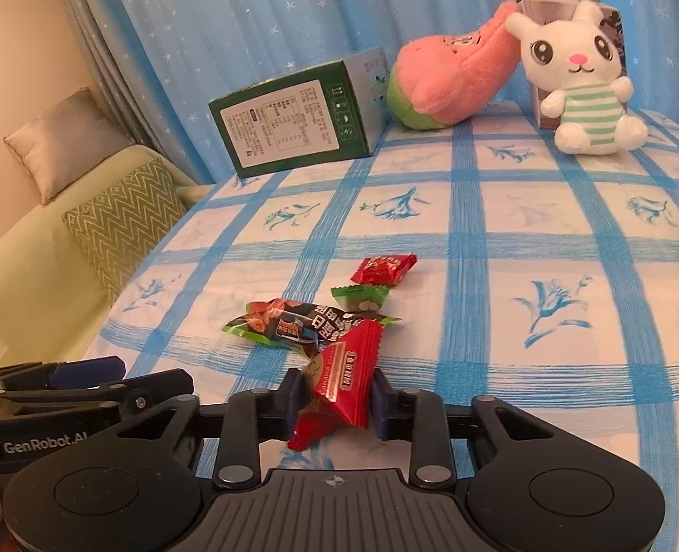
is the camera less than 79 centimetres away from point <222, 114>
(Y/N)
Y
Calculate the distance from point <147, 292> to point <284, 116>. Measure in cm.
Approx. 26.6 centimetres
Straight-line distance, point <584, 84> to point <222, 114>? Measure in cm.
Approx. 44.6 centimetres
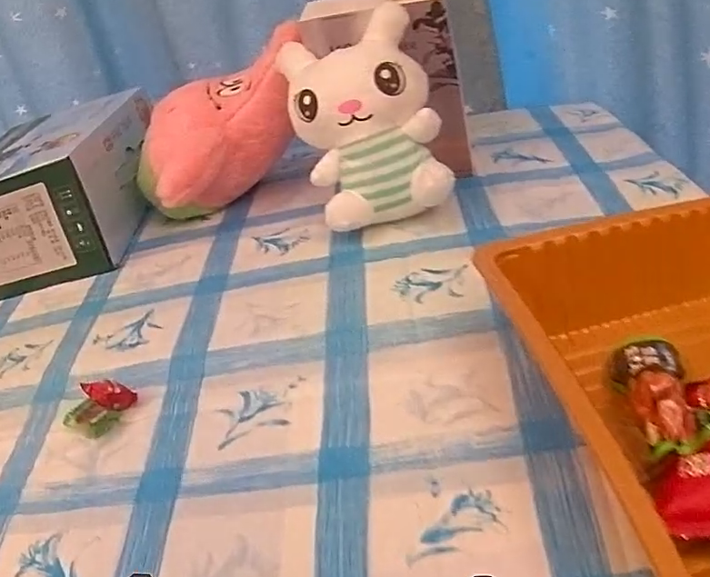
is the camera less than 24 centimetres away from point <179, 335>
(Y/N)
N
Calculate the distance from point <27, 363> to point <525, 359>. Measure in cm.
Approx. 40.4 centimetres
Straight-line distance, point <179, 335> to point <525, 404>? Measure in cm.
Approx. 27.1 centimetres
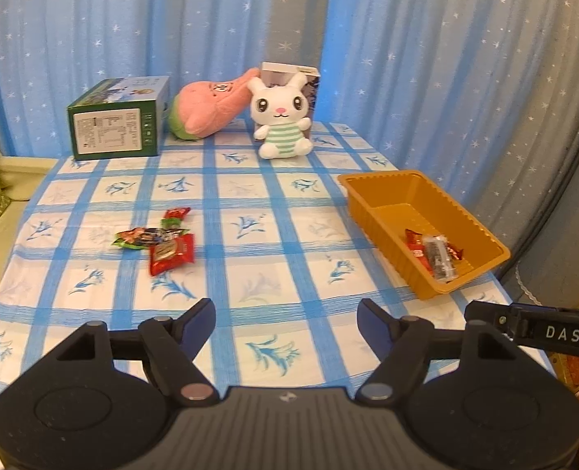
is the camera less than 2.8 centimetres away from point <194, 384>
(Y/N)
N
Calculate the distance from point <142, 127> to point <194, 384>. Measure in cm.
Approx. 62.1 centimetres
Straight-line distance, point <244, 281> to point <410, 32>? Measure in cm.
Approx. 85.0 centimetres
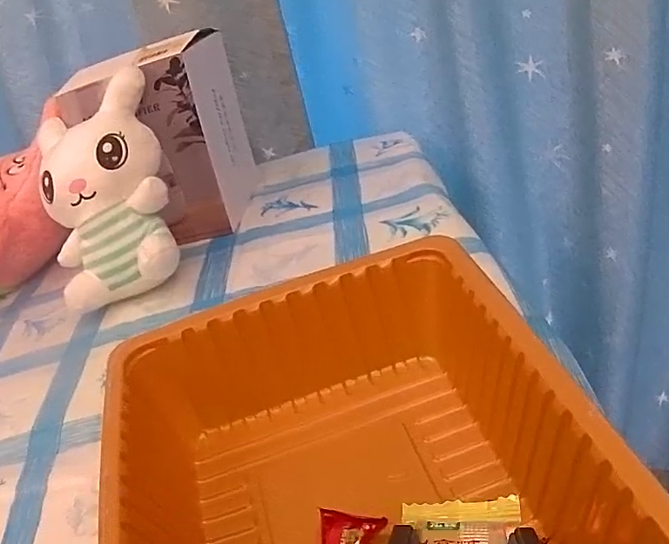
is the camera less than 56 centimetres away from point <271, 425>
(Y/N)
Y
Calculate the distance from point <623, 102> to point <271, 425>. Measure in cm.
Approx. 52.9 centimetres
Straight-line distance, point <48, 444> to point <126, 438>? Measure in cm.
Approx. 15.1 centimetres
